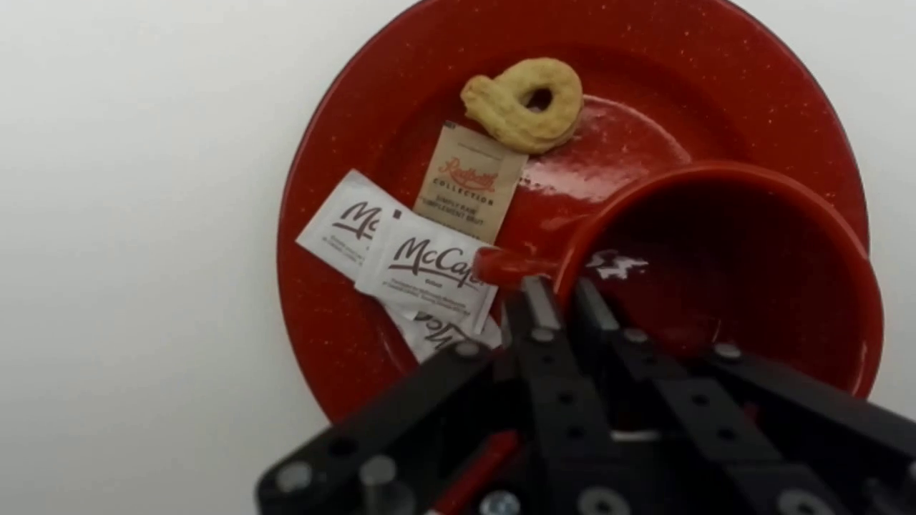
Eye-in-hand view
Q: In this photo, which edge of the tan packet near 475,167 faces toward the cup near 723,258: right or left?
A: right
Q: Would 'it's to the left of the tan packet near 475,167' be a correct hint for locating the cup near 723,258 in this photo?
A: no
